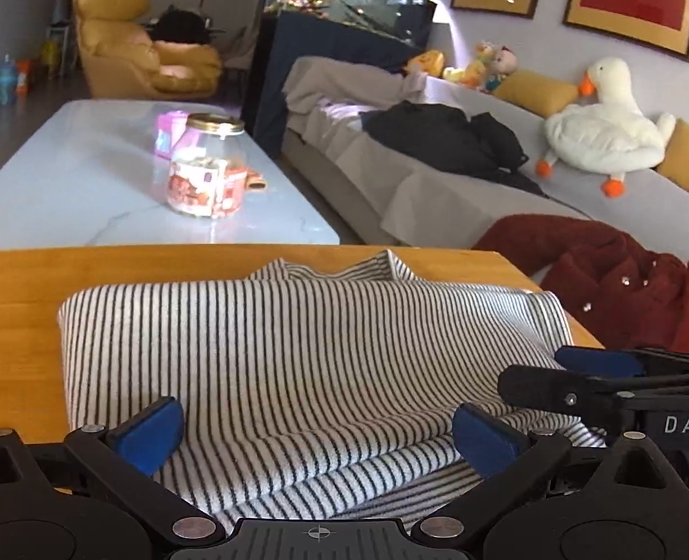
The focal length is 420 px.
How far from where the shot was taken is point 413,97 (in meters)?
2.149

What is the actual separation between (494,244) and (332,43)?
179.9 cm

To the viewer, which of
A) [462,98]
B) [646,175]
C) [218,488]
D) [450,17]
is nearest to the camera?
[218,488]

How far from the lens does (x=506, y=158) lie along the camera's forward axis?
1264 millimetres

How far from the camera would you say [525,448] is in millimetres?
94

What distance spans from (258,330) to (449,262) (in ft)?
0.832

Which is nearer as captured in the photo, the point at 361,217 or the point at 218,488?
the point at 218,488

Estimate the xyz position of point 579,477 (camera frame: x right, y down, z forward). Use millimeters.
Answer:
(55, 44, 78)

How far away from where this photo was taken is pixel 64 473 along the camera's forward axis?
0.241 feet

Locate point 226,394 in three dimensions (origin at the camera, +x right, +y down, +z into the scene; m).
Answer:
(-0.042, 0.041, 0.144)

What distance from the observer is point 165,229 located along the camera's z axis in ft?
1.763

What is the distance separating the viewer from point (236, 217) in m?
0.625

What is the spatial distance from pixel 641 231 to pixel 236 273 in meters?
1.366

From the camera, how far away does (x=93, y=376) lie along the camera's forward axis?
12.6 centimetres

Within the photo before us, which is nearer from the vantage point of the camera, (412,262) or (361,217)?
(412,262)

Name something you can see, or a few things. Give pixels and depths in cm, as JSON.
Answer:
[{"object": "striped garment", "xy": [293, 359], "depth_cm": 16.5}]

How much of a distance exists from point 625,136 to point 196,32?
3309 mm

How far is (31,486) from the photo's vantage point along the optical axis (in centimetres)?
5.5
